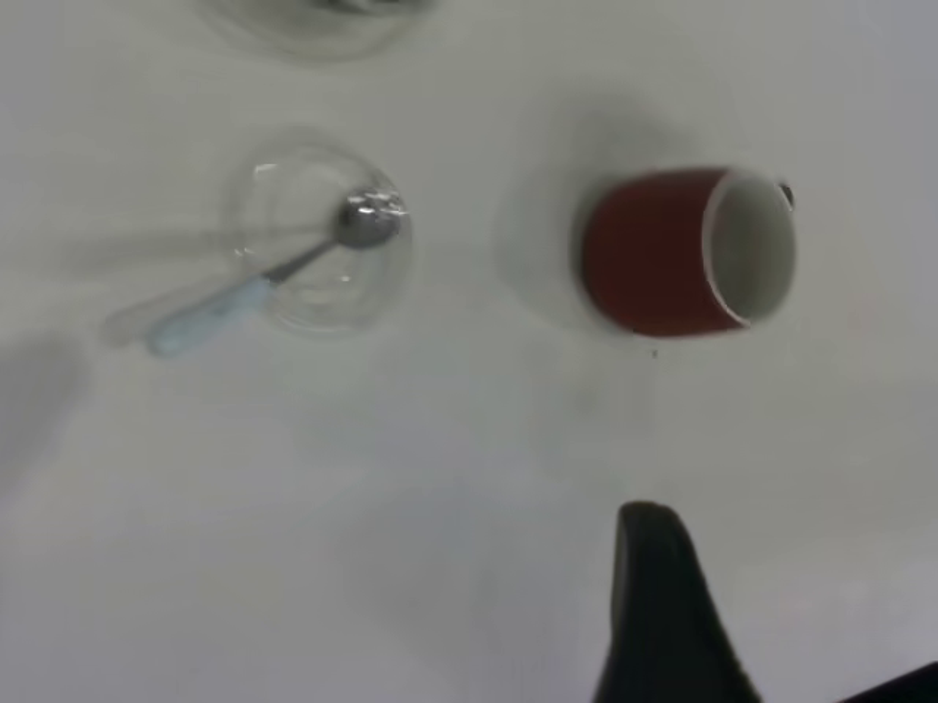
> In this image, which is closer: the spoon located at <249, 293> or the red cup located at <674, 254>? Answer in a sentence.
The spoon is nearer.
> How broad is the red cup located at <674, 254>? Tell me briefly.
Something like 11.6 cm.
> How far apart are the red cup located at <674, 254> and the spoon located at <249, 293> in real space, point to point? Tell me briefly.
Estimated: 20.7 cm.
